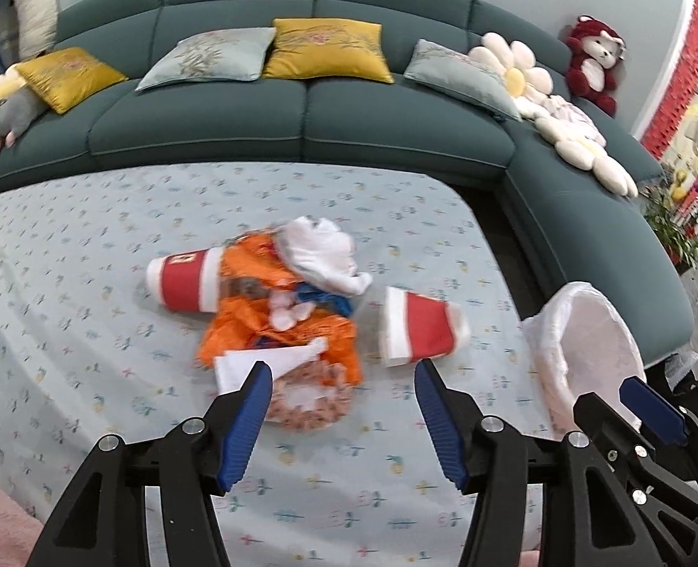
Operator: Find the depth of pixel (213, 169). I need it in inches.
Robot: I'd estimate 17.7 in.
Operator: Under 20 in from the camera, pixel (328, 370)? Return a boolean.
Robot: True
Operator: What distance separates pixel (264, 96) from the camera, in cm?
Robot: Estimated at 75.9 cm.
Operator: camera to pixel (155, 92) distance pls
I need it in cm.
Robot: Looks like 71.2 cm.
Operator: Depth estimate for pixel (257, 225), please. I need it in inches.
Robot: I'd estimate 15.4 in.
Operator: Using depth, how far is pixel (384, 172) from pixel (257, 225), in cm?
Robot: roughly 24.7 cm
